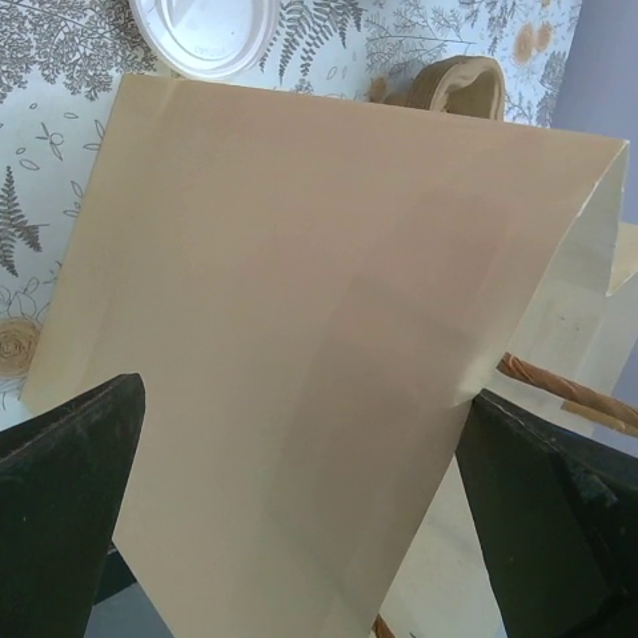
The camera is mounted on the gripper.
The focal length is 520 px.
**hey, quick one: if someone slid the brown paper bag at x=312, y=269 over to the white lid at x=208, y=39, would it be getting closer to the camera or farther from it?**
farther

**Is the gripper to the right of the white lid? Yes or no?**
yes

**Given that the brown paper bag at x=312, y=269 won't move, must the white lid go left or right to reach it?**
right

